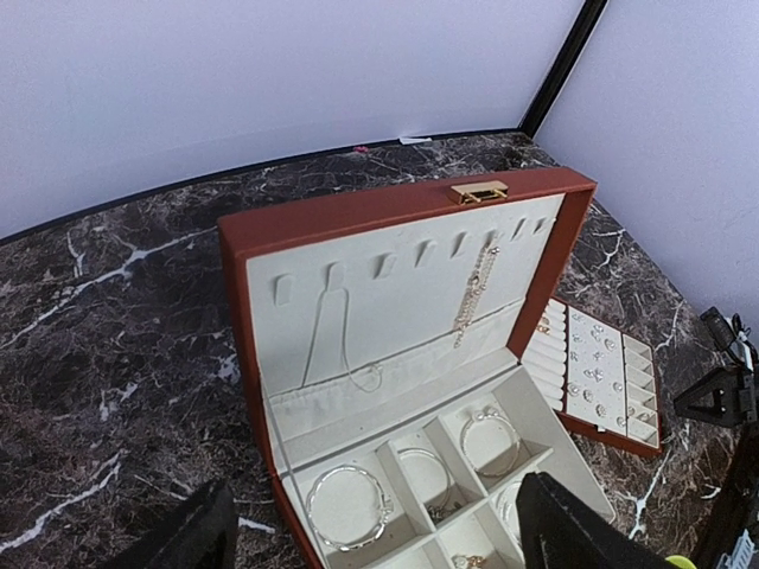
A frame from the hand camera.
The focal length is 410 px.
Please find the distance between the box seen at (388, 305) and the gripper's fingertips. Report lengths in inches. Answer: roughly 5.4 inches
